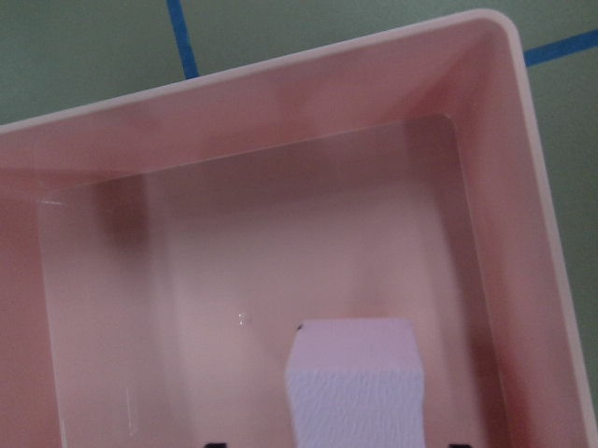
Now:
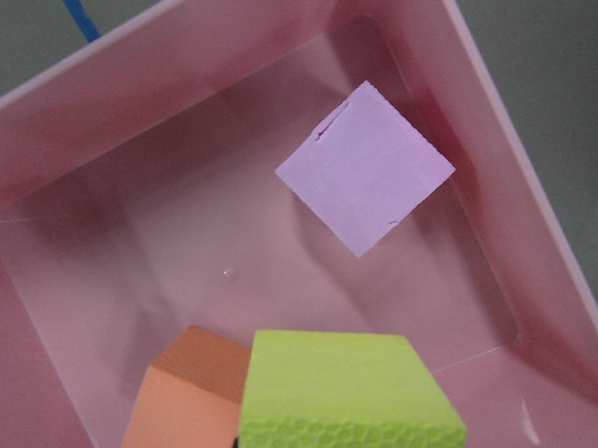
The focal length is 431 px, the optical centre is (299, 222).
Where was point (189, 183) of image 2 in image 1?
[234, 219]
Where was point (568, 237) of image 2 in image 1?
[593, 386]
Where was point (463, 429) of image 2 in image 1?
moved
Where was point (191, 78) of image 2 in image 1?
[268, 128]
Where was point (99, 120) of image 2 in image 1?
[174, 141]
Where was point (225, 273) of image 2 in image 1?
[241, 314]
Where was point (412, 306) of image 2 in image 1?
hidden
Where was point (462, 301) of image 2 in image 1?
[468, 417]
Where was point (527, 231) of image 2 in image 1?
[555, 373]
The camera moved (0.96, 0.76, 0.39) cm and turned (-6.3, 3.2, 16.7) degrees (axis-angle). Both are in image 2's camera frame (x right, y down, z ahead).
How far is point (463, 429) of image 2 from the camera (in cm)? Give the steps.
In image 1: it moved, so can't triangulate
Depth by eye ~ 10.2 cm
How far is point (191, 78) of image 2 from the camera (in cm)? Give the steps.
In image 1: (268, 128)
Lens distortion: small
Corrected for the turn = (268, 128) rotated by (6.3, -3.2, -16.7) degrees = (209, 94)
Parallax in x = 209 - 191 = 18 px
Pixels from centre = 209 - 299 = -90 px
Depth = (focal length * move right - pixels from centre * move ahead) / parallax = (431 * 0.96 - (-90) * 0.39) / 18 = (413.76 - (-35.1)) / 18 = 448.86 / 18 = 24.9 cm
